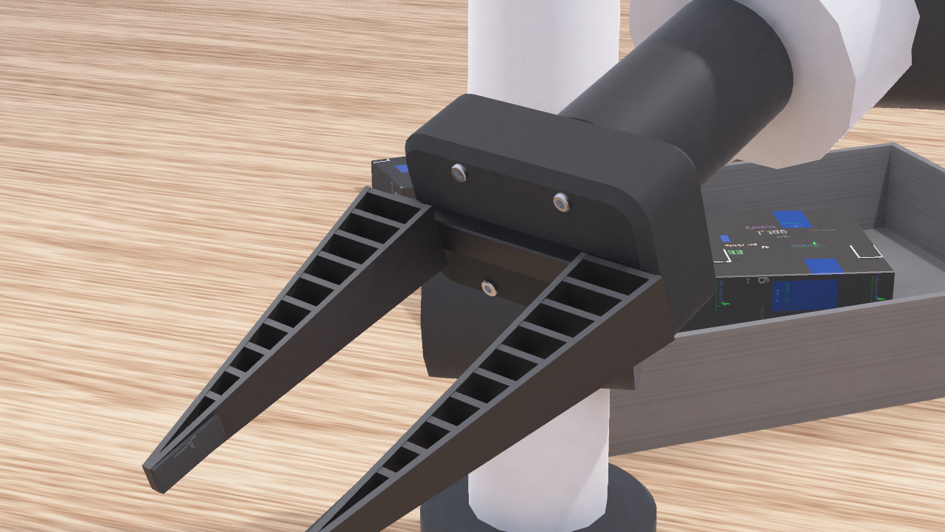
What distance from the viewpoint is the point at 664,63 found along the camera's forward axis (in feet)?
1.56

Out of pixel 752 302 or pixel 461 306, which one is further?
pixel 752 302

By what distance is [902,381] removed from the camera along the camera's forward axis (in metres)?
1.17

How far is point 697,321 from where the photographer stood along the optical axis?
1.23m

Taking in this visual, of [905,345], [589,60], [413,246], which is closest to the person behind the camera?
[413,246]

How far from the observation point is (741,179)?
142.0 cm

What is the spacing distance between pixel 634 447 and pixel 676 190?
2.293 feet

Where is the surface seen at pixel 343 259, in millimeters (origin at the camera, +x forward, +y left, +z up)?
(456, 33, 2)

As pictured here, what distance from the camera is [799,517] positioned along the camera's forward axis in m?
1.04

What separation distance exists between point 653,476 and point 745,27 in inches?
24.76

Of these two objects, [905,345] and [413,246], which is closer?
[413,246]

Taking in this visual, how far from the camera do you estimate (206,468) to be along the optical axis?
3.608 feet

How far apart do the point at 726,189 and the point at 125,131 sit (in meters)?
0.66

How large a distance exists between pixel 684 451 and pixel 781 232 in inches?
9.95

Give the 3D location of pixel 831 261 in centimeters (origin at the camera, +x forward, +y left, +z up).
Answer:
(124.7, -25.3, 0.3)

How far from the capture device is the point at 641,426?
3.644ft

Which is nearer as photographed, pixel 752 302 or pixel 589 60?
pixel 589 60

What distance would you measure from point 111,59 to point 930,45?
1.62m

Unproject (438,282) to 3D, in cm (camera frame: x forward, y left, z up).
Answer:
(89.9, 1.7, -0.8)

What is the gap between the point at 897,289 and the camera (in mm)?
1356

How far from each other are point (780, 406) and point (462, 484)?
248 mm

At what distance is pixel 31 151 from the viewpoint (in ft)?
5.60

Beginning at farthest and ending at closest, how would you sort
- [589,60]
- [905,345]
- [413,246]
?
[905,345]
[589,60]
[413,246]
